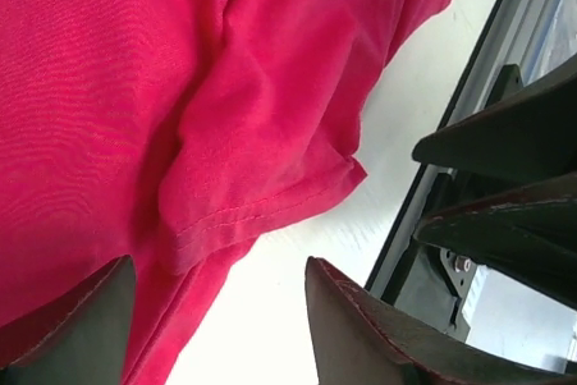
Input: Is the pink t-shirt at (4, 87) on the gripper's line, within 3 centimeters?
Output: no
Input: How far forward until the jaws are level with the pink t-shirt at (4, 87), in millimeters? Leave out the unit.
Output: 31
